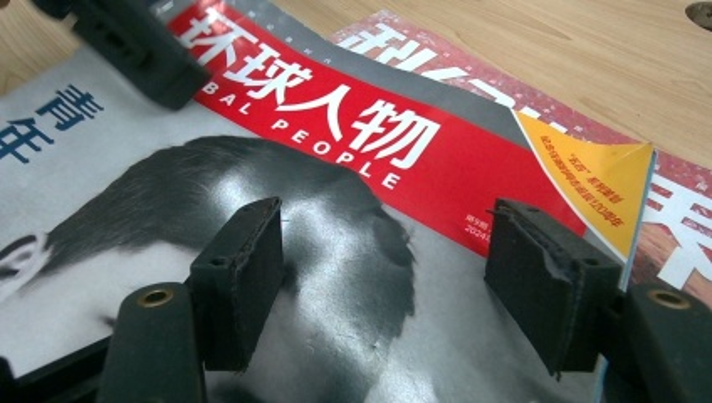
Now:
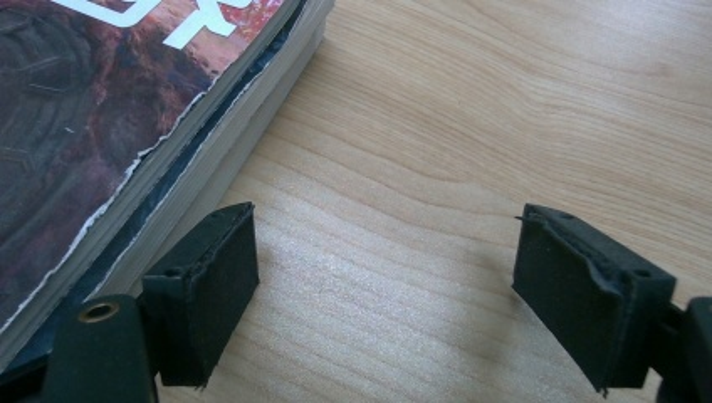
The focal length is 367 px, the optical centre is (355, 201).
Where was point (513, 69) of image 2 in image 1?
out of view
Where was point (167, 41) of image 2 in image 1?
[659, 274]
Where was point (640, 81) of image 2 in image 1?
out of view
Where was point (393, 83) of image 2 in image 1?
out of view
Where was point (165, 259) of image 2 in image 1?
on the gripper
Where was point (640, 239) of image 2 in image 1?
out of view
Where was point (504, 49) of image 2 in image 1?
out of view
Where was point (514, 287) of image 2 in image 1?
on the gripper
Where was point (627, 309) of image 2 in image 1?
on the gripper
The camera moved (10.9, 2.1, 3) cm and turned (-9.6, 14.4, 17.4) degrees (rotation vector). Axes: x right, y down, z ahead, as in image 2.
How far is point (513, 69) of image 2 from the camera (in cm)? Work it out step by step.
In image 1: out of view, so can't triangulate
Estimated depth ≈ 14.7 cm
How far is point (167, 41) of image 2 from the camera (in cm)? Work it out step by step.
In image 1: (659, 274)
Lens distortion: small
Without the rotation = (659, 274) rotated by (9.6, -14.4, -17.4) degrees = (527, 139)
Shift in x = 527 − 167 = 360 px
Pixels from centre = 527 − 355 = 172 px
Depth = (focal length × move right − pixels from centre × move ahead) / shift = (367 × 10.9 − 172 × 3) / 360 = (4000.3 − 516) / 360 = 3484.3 / 360 = 9.7 cm
